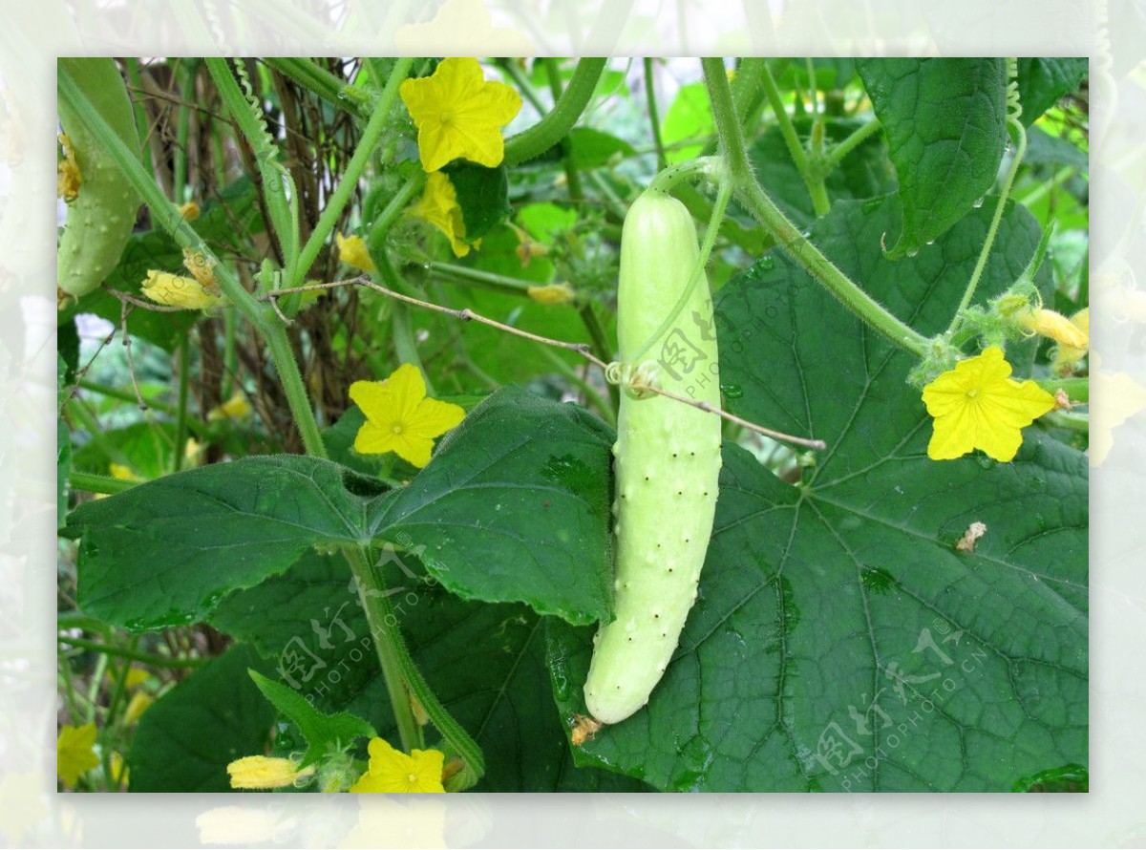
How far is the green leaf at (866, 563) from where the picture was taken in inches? Approximately 22.8 inches.
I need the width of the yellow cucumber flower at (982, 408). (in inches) Approximately 1.4 inches.
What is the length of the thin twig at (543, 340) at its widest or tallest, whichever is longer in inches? Around 7.3 inches long.
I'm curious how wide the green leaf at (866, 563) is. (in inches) It measures about 8.1 inches.
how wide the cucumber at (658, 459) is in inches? About 1.3 inches, judging by the image.
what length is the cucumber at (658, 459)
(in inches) I make the cucumber at (658, 459) about 6.5 inches.
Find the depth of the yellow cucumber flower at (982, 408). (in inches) 20.7 inches or so.
